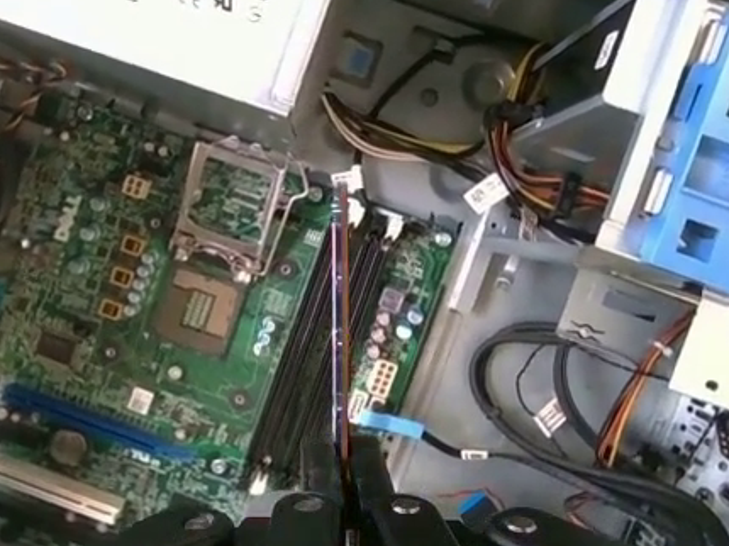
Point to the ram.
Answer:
(341,328)

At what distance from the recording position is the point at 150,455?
357mm

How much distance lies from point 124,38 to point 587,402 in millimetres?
303

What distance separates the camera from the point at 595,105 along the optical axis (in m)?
0.224

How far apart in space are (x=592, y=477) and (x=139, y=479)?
238 millimetres

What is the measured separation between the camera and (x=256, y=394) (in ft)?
1.186

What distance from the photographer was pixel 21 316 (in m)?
0.349

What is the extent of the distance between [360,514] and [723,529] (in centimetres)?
26.2

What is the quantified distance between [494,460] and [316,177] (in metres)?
0.186

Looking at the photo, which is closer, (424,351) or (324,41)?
(324,41)

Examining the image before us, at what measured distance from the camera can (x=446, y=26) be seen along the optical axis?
0.363 metres

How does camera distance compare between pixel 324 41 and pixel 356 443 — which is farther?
pixel 324 41

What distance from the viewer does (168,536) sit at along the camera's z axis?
0.100m

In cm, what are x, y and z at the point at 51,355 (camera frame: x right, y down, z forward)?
(-17.0, 4.5, 35.1)

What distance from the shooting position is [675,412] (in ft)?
1.280

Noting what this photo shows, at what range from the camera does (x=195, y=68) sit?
20.9 cm

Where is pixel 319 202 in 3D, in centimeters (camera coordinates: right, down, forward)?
(-2.4, -3.7, 35.5)

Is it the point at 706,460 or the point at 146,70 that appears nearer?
the point at 146,70
